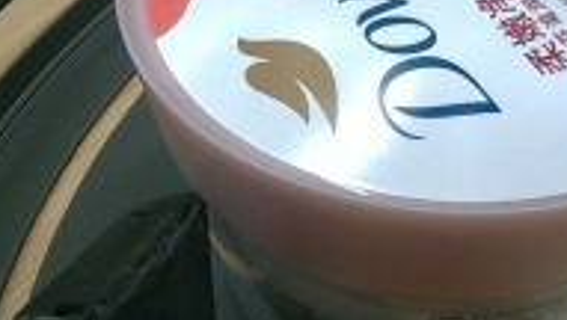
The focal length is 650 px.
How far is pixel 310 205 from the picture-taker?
69 mm

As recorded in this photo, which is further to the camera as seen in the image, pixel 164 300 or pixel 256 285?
pixel 256 285

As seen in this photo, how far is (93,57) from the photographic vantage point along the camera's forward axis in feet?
0.696

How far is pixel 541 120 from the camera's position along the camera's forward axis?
6.9 cm

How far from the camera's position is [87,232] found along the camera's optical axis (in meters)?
0.171

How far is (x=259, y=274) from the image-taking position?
9.5cm

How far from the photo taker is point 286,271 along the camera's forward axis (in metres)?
0.086

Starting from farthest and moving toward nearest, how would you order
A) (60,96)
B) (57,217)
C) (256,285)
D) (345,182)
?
(60,96) > (57,217) > (256,285) > (345,182)

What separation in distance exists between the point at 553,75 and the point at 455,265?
25 millimetres

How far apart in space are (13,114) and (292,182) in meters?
0.155

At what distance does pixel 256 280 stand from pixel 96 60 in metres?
0.133

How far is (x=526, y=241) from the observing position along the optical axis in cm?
6.6

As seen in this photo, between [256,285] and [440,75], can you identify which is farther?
[256,285]

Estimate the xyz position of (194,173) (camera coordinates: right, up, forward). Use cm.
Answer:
(-1.1, -0.2, 8.5)

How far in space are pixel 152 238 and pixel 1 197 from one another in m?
0.116

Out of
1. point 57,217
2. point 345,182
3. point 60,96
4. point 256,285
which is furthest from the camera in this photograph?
point 60,96

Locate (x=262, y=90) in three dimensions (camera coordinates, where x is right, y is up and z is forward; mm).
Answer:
(-2, 8, 76)

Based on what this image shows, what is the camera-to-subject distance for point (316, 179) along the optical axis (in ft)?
0.223

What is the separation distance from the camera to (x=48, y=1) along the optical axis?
0.239 metres

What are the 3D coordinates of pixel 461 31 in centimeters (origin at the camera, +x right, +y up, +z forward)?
(2.2, 1.6, 7.8)

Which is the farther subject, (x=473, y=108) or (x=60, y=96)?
(x=60, y=96)
